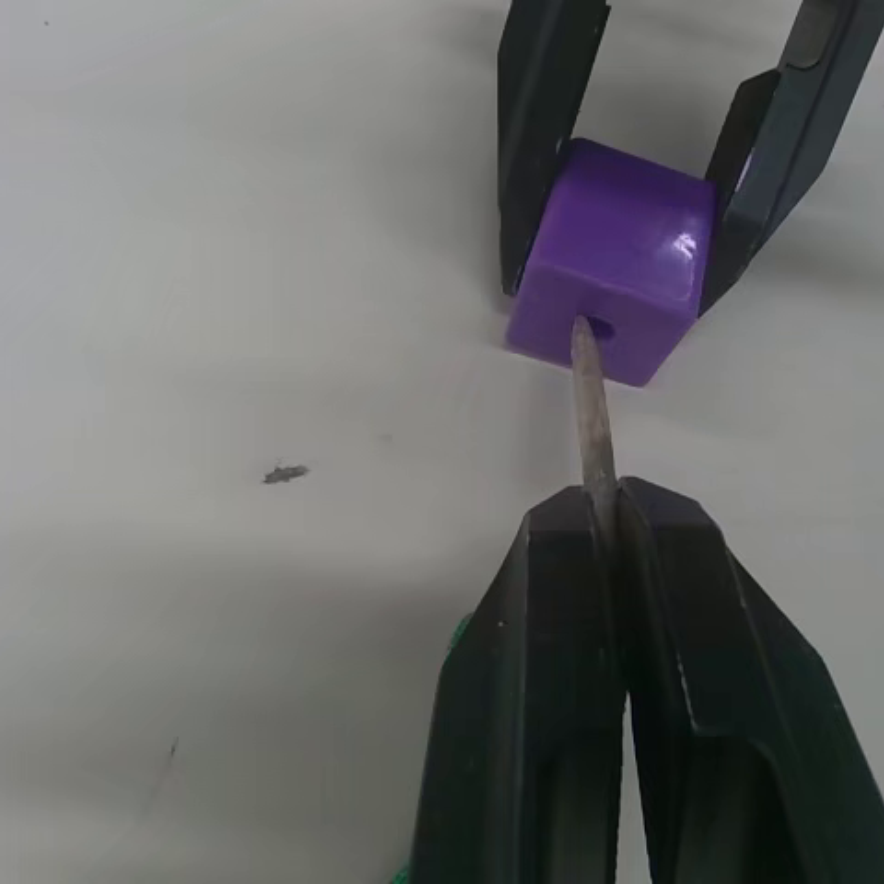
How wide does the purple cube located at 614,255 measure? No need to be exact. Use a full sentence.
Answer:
Side to side, the width of the purple cube located at 614,255 is about 3 centimeters.
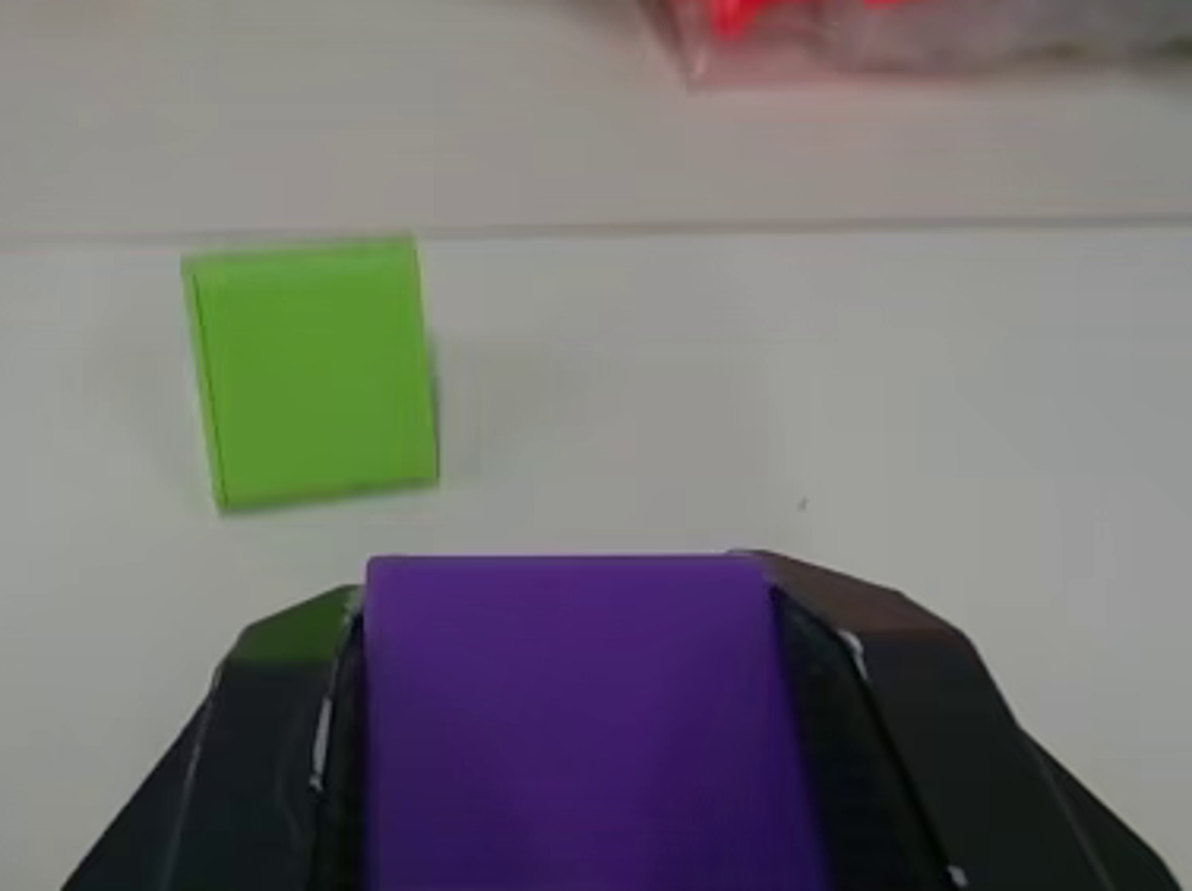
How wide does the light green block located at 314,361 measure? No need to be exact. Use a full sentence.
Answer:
Side to side, the width of the light green block located at 314,361 is about 3 centimeters.
